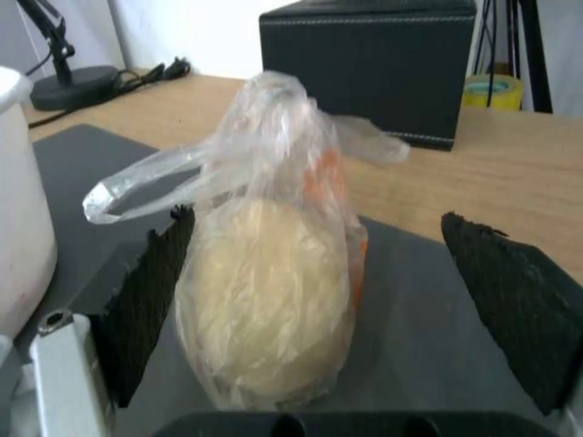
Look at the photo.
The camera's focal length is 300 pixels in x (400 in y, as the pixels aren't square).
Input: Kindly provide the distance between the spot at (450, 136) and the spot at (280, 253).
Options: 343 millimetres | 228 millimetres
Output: 228 millimetres
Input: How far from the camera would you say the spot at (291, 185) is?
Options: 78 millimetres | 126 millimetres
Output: 126 millimetres
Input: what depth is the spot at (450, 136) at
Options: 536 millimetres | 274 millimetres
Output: 274 millimetres
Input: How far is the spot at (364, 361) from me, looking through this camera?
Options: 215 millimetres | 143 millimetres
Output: 143 millimetres
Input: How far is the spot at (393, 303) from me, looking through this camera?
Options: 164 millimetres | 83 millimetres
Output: 164 millimetres
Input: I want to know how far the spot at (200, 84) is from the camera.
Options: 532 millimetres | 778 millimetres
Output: 532 millimetres
